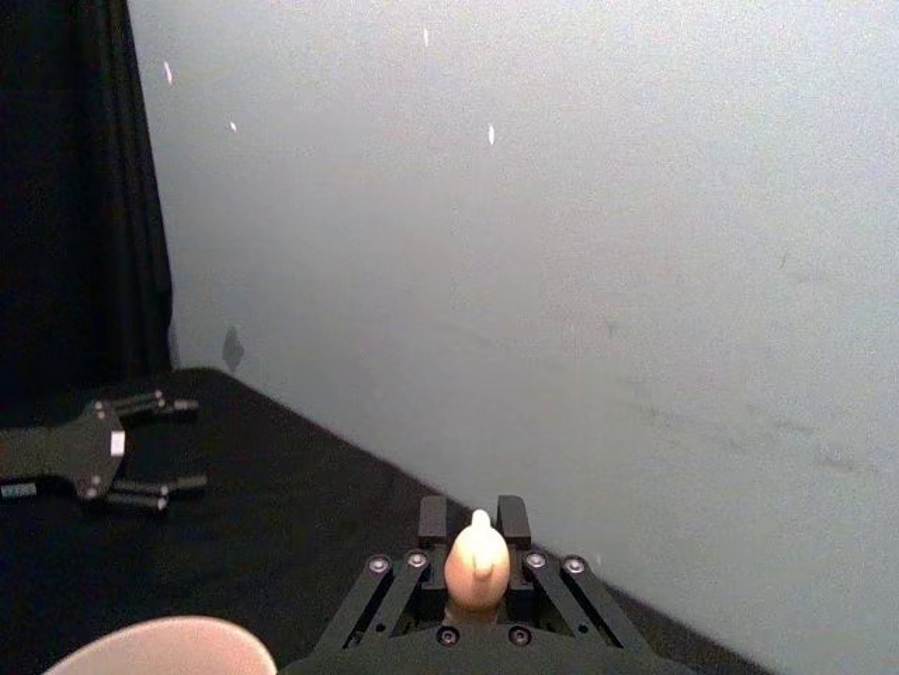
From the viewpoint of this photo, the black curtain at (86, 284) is 35.7 inches away.
